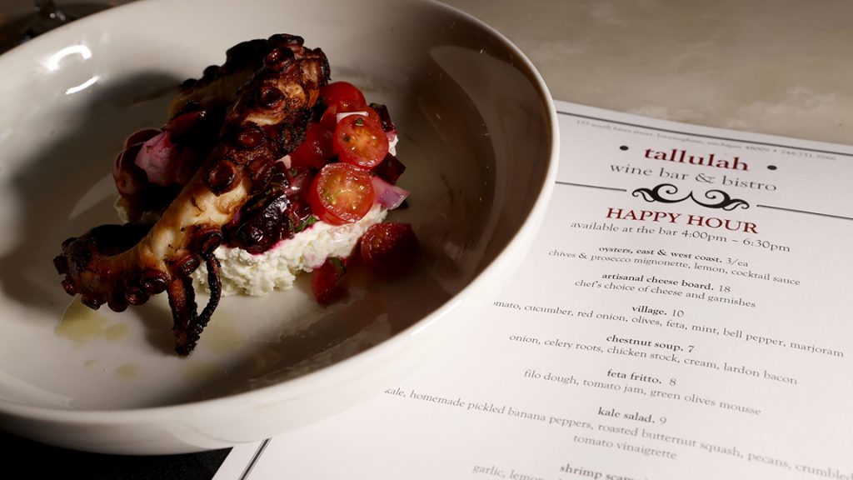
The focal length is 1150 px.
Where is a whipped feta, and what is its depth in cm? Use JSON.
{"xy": [285, 257], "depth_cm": 40.1}
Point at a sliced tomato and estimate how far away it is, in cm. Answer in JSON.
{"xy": [341, 193], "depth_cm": 39.6}
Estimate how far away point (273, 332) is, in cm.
39.2
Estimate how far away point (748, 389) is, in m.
0.372
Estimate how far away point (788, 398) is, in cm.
36.9
